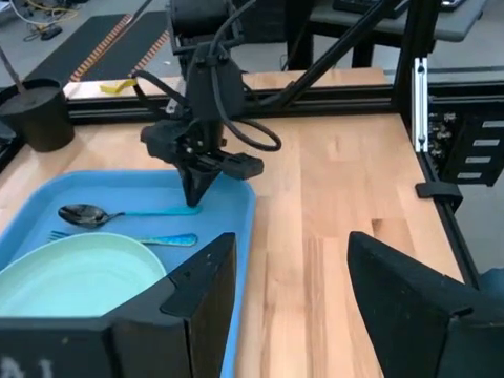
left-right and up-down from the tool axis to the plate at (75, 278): Left by 24.4cm / down by 19.4cm.
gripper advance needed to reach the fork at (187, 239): 31.5cm.
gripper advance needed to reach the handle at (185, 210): 36.4cm.
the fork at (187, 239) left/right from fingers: Left by 10.8cm.
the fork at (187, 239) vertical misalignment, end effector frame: Down by 16.3cm.
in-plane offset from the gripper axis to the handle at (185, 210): Left by 11.9cm / down by 14.0cm.
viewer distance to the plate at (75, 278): 42.8cm.
